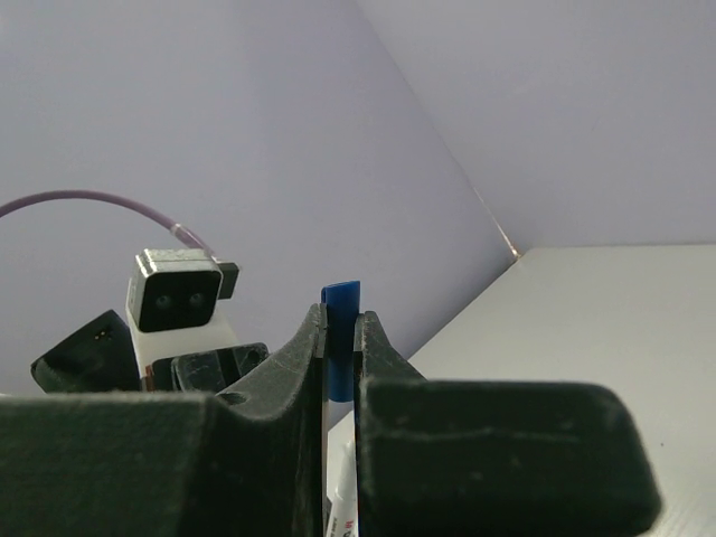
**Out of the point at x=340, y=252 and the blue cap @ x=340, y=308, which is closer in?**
The blue cap @ x=340, y=308

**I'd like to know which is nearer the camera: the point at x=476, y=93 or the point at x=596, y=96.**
The point at x=596, y=96

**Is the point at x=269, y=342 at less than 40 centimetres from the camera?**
No

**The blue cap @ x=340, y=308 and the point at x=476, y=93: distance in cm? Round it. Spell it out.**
Seventy-one centimetres

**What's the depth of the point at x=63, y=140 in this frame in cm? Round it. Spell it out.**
Sixty-six centimetres

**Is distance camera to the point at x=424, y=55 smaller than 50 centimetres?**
No

